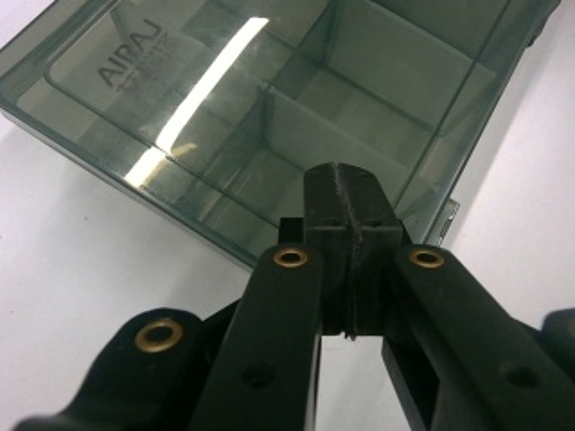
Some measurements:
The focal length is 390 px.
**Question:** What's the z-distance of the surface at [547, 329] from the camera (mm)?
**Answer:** It's about 60 mm away.

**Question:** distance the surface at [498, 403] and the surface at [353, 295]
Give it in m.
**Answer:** 0.044 m

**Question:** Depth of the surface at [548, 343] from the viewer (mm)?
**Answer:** I'd say 59 mm.

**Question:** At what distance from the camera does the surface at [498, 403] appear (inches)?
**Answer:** About 1.8 in from the camera.

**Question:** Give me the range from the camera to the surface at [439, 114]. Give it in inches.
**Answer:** Depth: 6.8 in.

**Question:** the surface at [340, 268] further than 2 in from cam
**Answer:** Yes.

